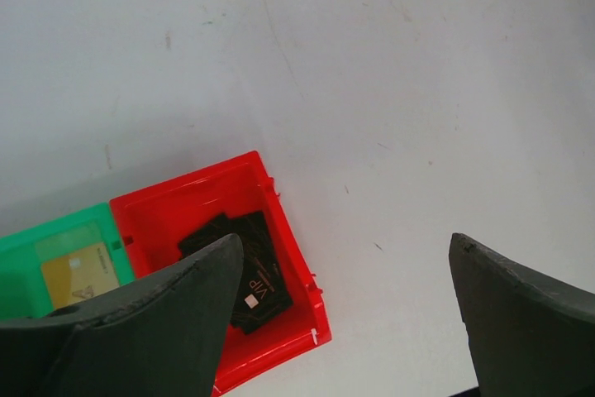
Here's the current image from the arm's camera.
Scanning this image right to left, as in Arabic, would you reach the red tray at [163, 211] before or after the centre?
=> after
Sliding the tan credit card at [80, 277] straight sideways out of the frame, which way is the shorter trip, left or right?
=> left
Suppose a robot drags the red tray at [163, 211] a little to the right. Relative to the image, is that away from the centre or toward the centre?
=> toward the centre
